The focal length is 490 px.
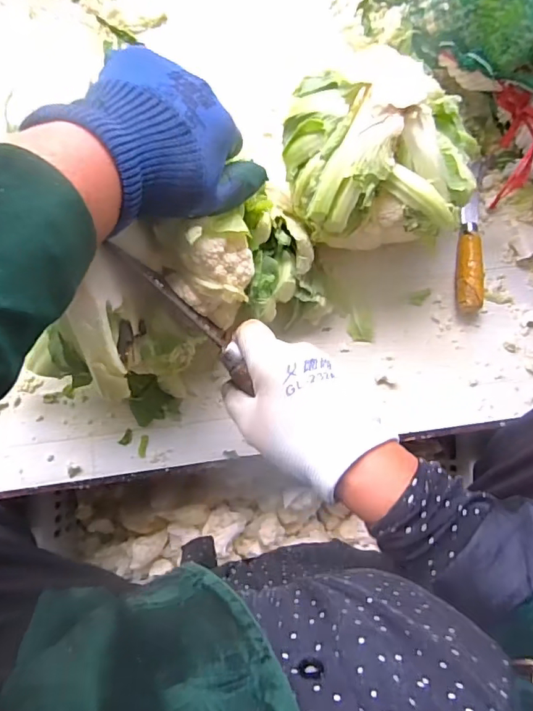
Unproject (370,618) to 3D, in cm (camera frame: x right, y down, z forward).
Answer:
(5.6, 14.0, 25.5)

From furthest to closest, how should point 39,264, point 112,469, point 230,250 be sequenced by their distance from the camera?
point 112,469
point 230,250
point 39,264

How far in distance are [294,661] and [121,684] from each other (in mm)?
81

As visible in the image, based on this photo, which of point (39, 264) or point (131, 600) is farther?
point (131, 600)

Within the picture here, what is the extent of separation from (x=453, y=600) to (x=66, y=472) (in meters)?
0.368

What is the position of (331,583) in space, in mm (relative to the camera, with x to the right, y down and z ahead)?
(41, 141, 297)

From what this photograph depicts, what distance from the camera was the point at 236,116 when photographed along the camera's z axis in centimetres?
56.2

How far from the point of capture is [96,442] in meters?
0.494

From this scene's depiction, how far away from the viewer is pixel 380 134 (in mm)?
397

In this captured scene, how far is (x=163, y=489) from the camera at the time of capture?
588 millimetres

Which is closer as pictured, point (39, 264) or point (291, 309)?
point (39, 264)

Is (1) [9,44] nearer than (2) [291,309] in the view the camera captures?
No

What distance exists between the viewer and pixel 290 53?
0.581m

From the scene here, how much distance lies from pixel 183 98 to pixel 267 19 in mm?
348

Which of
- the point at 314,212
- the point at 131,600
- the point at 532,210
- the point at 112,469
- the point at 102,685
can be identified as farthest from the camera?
the point at 532,210

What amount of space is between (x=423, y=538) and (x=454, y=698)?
108 millimetres

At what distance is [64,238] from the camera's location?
0.884ft

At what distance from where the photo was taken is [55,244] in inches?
10.46

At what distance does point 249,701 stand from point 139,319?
270 millimetres

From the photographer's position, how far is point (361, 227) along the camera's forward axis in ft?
1.447

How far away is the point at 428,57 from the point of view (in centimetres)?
52.8

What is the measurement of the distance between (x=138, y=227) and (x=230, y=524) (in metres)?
0.346

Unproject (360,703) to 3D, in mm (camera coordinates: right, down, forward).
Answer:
(41, 153, 209)
